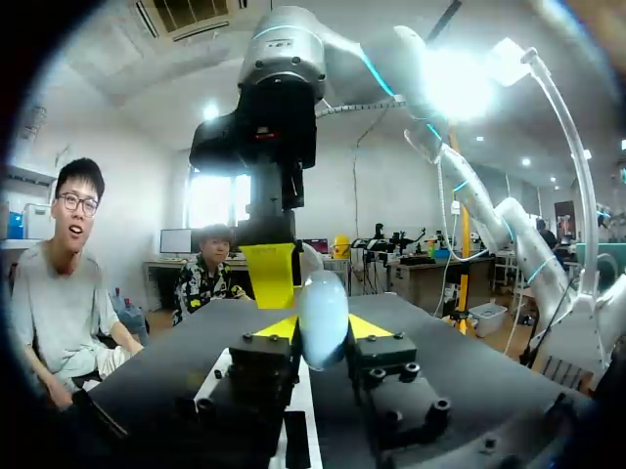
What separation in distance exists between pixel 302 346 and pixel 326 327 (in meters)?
0.017

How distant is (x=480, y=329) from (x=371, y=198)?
7.265 feet

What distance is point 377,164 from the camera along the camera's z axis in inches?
112.89

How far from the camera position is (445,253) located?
1702 millimetres

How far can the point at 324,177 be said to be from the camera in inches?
111.35

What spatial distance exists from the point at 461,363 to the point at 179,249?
2948 mm

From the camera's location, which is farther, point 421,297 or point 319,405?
point 421,297

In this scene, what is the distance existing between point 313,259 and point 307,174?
6.040 feet

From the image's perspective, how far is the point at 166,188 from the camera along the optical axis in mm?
2432

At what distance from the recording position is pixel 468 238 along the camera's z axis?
834 mm

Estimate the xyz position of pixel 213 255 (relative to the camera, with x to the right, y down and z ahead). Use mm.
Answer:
(-610, 92, 1045)

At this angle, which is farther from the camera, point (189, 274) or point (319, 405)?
point (189, 274)

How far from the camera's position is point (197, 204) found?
8.955ft

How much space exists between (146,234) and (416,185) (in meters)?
3.996

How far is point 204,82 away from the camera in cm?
140.2

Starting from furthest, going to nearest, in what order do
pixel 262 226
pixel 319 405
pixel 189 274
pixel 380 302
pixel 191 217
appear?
pixel 191 217 → pixel 189 274 → pixel 380 302 → pixel 319 405 → pixel 262 226

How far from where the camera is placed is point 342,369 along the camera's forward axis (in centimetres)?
28.1

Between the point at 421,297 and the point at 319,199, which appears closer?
the point at 421,297

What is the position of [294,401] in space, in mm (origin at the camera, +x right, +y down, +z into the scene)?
(-35, 207, 201)

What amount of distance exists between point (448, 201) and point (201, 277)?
329.4 centimetres

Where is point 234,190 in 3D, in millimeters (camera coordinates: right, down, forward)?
(-1307, -732, 2811)

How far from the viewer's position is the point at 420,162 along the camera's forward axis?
290.8 cm

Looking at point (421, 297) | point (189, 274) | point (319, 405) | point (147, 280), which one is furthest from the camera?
point (147, 280)
